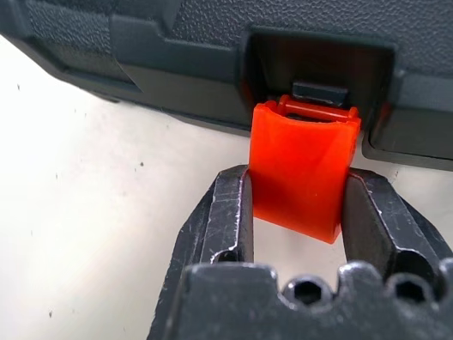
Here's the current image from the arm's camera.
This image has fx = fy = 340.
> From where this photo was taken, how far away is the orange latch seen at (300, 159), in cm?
8.9 centimeters, roughly.
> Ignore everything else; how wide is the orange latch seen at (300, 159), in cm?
2.6 centimeters or so.
